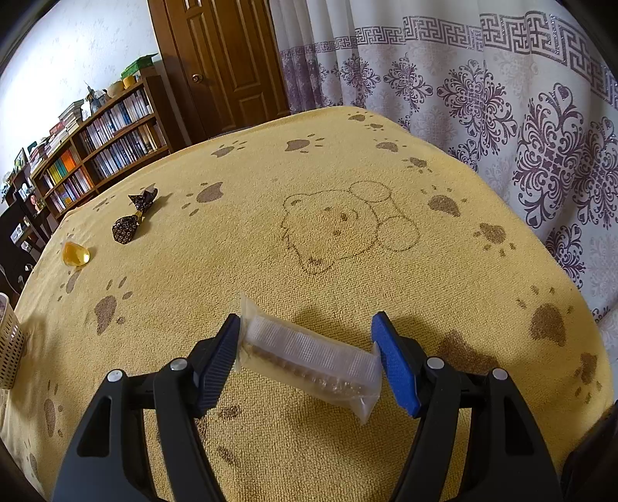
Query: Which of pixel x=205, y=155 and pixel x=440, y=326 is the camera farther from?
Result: pixel x=205, y=155
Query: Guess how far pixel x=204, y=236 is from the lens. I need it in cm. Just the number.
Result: 20.8
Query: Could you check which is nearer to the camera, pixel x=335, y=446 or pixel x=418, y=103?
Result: pixel x=335, y=446
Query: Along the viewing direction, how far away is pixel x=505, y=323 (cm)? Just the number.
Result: 10.4
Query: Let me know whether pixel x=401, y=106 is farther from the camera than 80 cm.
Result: No
